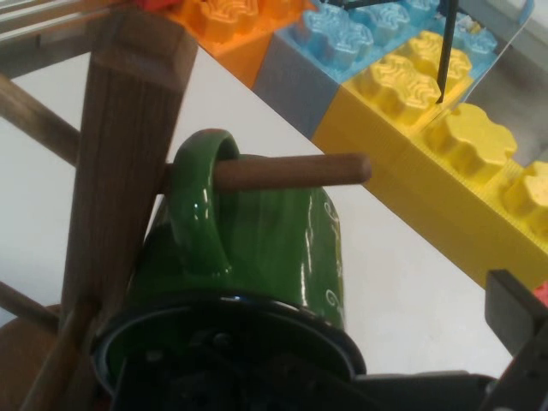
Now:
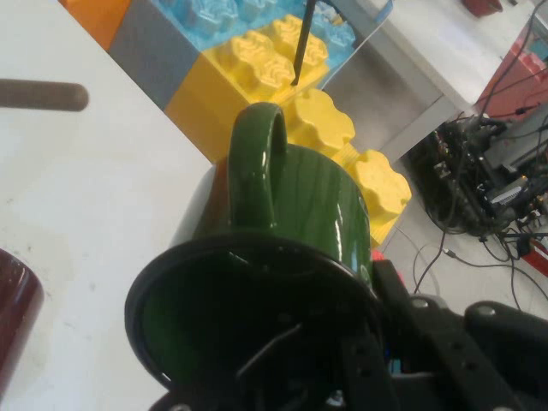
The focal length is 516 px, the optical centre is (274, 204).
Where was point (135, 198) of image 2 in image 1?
hidden
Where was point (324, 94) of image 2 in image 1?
[475, 107]
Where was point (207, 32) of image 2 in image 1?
[345, 63]
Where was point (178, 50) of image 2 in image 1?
[317, 86]
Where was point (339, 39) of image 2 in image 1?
[480, 47]
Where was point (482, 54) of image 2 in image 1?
out of view
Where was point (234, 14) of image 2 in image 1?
[369, 40]
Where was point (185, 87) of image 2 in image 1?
[326, 121]
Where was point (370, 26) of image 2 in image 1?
[510, 28]
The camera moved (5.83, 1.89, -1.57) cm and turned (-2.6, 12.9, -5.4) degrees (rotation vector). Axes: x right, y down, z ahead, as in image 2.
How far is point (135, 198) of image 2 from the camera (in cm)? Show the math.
Same point in image 1: hidden, so can't triangulate
Depth by eye ≈ 52.2 cm
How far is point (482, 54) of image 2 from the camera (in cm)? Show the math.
Same point in image 1: out of view, so can't triangulate
Depth by eye ≈ 136.8 cm
